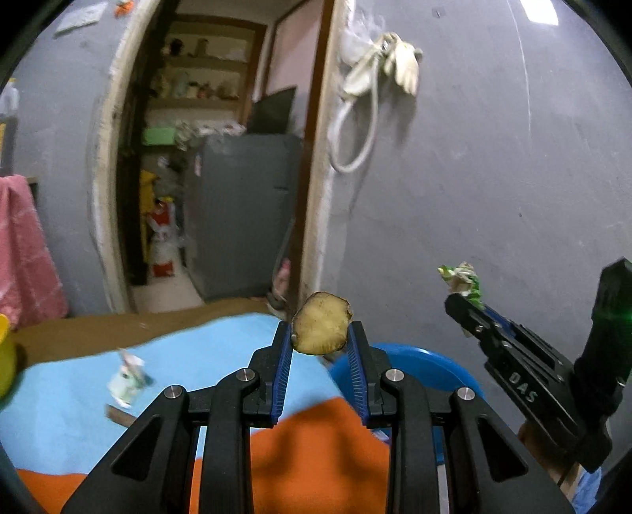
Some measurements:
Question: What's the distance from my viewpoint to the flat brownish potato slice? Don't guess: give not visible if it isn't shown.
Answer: About 0.114 meters.

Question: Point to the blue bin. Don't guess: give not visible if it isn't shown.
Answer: (x=419, y=366)

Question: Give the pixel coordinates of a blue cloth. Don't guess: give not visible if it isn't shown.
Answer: (x=198, y=356)

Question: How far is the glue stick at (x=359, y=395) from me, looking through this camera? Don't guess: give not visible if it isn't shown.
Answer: not visible

